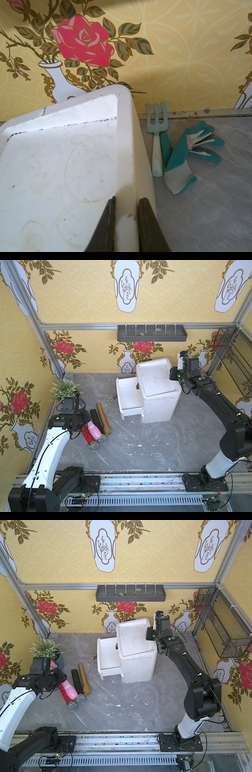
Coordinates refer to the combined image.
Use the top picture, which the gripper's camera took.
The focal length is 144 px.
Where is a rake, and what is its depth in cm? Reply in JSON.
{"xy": [157, 146], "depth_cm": 36.9}
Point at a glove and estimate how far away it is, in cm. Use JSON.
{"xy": [179, 160], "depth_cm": 31.9}
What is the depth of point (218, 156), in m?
0.334
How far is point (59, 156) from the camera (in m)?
0.167
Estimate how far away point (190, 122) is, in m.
0.404
